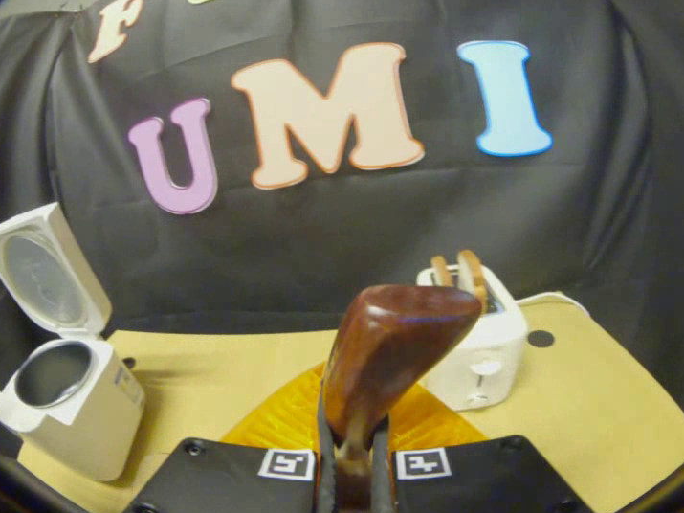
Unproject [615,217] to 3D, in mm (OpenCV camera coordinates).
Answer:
(672, -97, 528)

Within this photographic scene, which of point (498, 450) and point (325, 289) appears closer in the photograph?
point (498, 450)

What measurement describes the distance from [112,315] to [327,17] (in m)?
1.145

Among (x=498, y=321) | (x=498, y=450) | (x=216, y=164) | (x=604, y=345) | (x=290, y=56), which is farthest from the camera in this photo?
(x=216, y=164)

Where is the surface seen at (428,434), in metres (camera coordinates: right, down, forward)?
(0.028, 0.069, 0.085)

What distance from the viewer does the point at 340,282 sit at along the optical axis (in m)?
0.739

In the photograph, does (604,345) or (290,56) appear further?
(290,56)

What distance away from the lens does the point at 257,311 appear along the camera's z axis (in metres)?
0.796

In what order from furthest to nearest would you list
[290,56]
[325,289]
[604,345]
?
1. [325,289]
2. [290,56]
3. [604,345]

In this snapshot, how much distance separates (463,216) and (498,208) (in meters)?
0.084

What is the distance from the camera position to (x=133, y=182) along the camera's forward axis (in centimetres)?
66.3

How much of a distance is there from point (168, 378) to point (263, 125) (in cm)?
64.2

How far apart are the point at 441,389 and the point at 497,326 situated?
0.401 ft

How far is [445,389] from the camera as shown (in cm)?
36.0

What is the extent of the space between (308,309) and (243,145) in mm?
480

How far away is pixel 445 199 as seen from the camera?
2.047 ft

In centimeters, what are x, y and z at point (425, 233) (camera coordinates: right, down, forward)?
(18.4, -5.8, 66.0)

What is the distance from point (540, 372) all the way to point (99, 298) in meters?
0.721

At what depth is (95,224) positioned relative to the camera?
69.3cm

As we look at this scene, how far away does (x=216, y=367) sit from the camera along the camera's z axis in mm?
552

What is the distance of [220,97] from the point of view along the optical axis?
57.1cm

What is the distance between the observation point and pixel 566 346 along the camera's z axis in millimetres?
437

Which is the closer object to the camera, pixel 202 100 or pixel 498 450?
pixel 498 450
